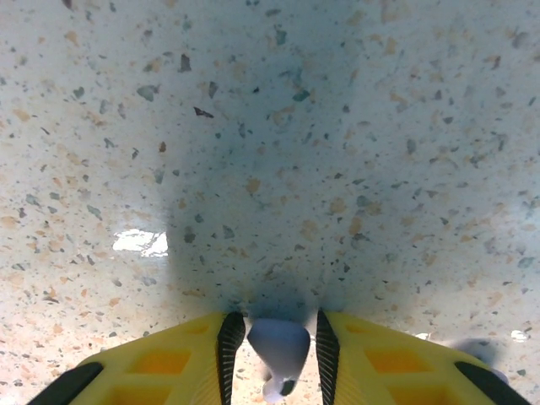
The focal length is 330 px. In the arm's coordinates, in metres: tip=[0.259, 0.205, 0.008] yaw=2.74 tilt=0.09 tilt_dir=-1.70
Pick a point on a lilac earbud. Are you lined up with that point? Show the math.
Lilac earbud: at (280, 342)
Where the gripper would land: (276, 328)
Error right in the picture ≈ 0.001 m
Error up in the picture ≈ 0.003 m
Picture right, in the arm's axes = (cos(yaw), sin(yaw)) = (cos(2.74), sin(2.74)) = (-0.920, 0.391)
Picture up, in the arm's axes = (-sin(yaw), cos(yaw)) = (-0.391, -0.920)
Move = error right × picture right + error up × picture up = 0.001 × (-0.920, 0.391) + 0.003 × (-0.391, -0.920) = (-0.002, -0.002) m
Target = tip + move = (0.259, 0.205) + (-0.002, -0.002) = (0.257, 0.203) m
Distance to move = √((-0.002)² + (-0.002)²) = 0.003 m
Lined up (within 0.02 m)? 0.003 < 0.02, so yes
